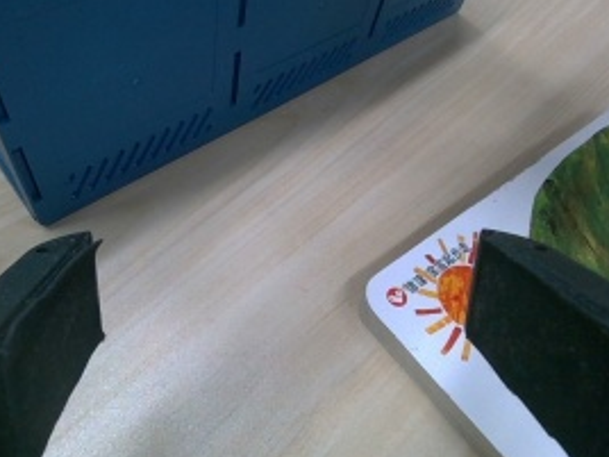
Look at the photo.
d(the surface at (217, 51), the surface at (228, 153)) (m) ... 0.047
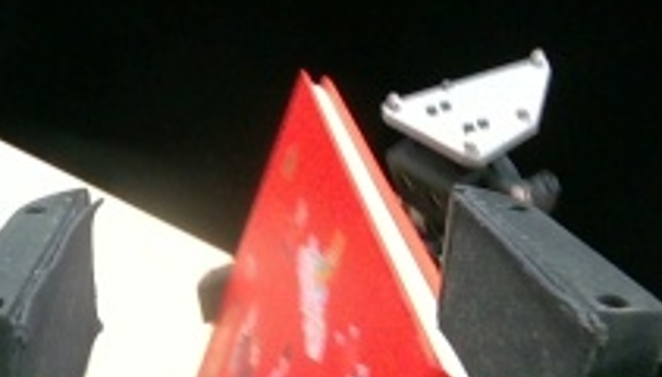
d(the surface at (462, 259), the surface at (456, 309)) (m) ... 0.008
